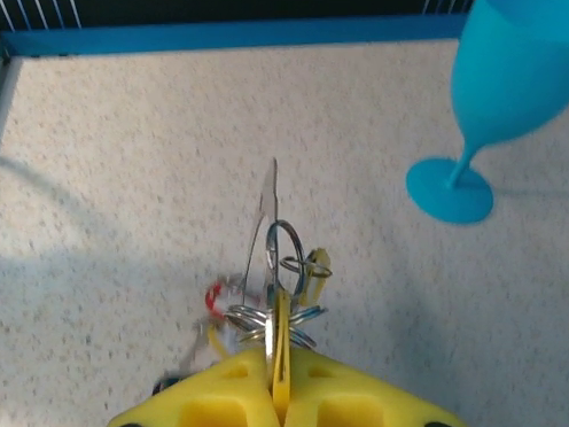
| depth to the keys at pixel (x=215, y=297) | 30.9 cm |
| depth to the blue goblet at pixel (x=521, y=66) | 24.5 cm |
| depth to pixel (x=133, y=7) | 50.7 cm |
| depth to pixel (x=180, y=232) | 34.0 cm |
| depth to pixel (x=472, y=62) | 27.0 cm |
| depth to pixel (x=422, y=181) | 38.7 cm |
